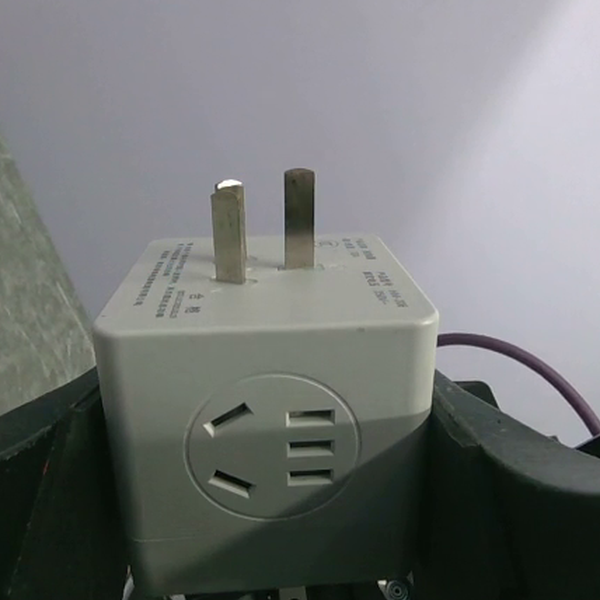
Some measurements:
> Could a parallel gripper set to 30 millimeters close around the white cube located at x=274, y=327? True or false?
false
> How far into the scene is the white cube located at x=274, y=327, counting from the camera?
about 88 millimeters
